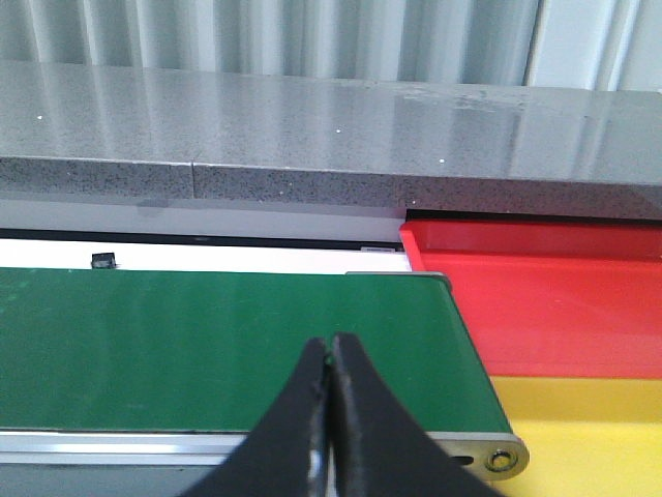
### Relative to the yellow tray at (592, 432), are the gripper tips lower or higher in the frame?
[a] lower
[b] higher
b

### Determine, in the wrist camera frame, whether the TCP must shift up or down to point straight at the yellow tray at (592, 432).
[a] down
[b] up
a

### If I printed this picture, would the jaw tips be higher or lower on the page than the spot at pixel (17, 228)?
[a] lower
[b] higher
a

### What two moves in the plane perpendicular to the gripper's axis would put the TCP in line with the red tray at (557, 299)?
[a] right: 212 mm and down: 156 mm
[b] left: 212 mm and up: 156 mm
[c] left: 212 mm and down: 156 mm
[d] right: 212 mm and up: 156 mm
a

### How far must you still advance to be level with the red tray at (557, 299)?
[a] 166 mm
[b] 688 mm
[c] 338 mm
c

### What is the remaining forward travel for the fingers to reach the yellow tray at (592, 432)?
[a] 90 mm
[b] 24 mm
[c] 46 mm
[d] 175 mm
d

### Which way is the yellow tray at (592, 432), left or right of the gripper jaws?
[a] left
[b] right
b

